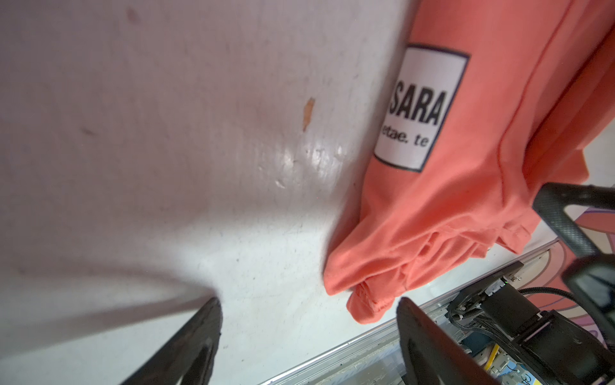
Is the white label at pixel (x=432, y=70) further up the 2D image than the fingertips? Yes
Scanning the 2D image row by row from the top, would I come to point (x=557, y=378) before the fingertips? No
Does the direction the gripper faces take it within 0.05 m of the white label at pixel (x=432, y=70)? No
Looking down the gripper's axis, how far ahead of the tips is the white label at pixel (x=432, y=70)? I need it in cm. 1.1 cm
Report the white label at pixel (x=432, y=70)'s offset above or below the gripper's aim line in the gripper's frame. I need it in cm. Up 8.9 cm
